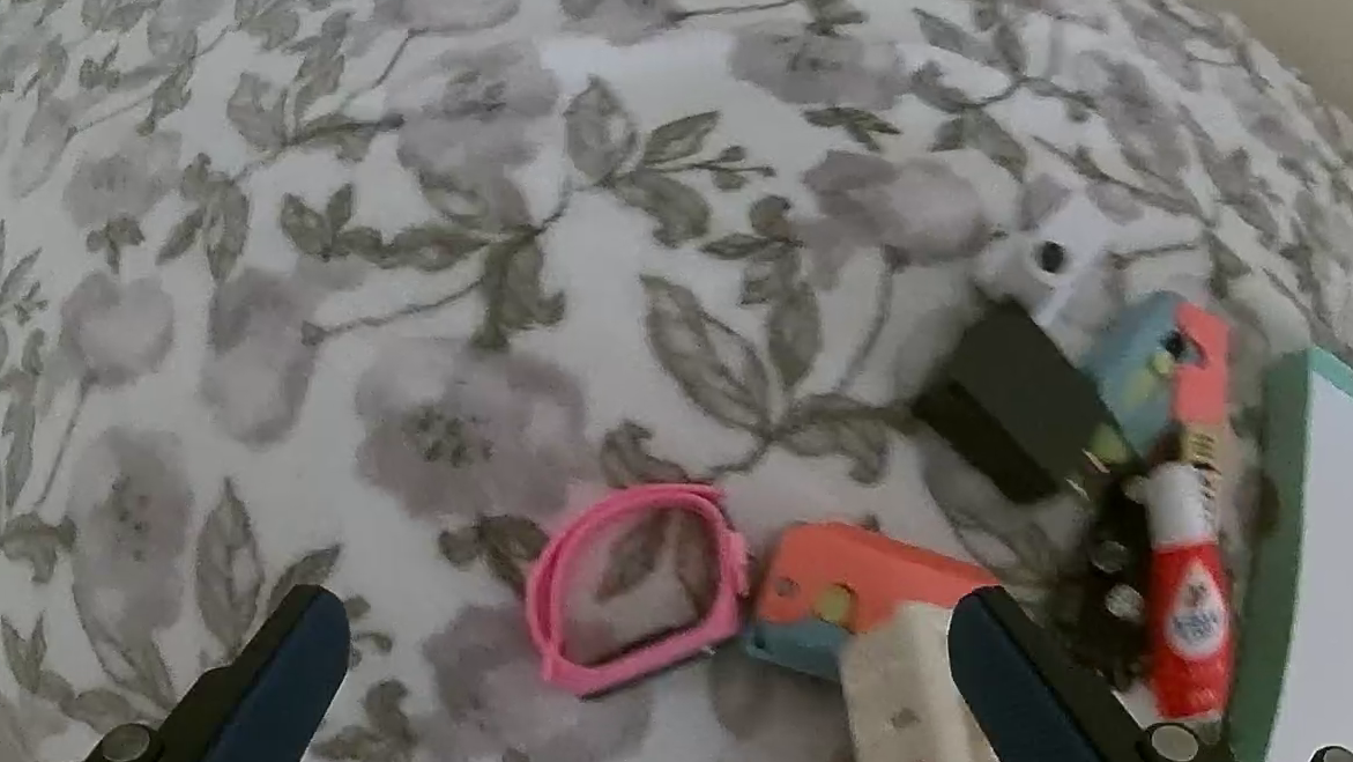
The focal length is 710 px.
The real width of the pink watch near 548,583 is roughly 6.2 cm.
Between the pink watch near 548,583 and the floral blanket near 497,128, the one that comes first in depth is the pink watch.
